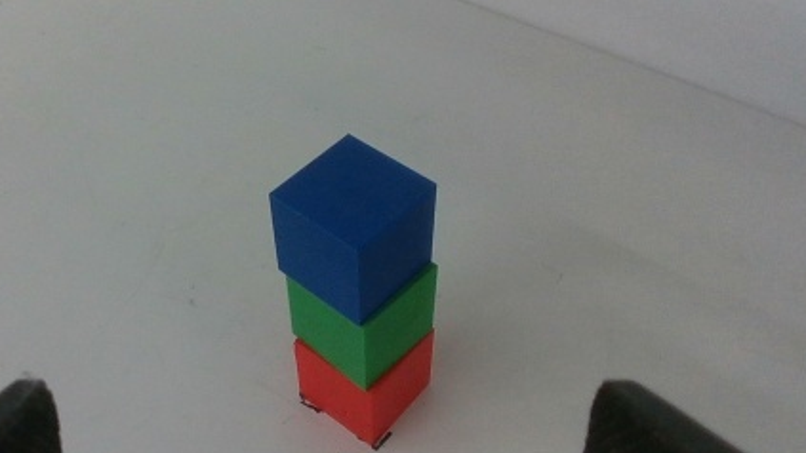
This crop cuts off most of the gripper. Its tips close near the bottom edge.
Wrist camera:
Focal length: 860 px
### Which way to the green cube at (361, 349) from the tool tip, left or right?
right

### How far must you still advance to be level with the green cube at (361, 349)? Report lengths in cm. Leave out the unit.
23.7

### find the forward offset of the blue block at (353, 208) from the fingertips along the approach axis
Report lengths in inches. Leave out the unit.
8.8

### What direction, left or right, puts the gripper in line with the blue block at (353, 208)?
right

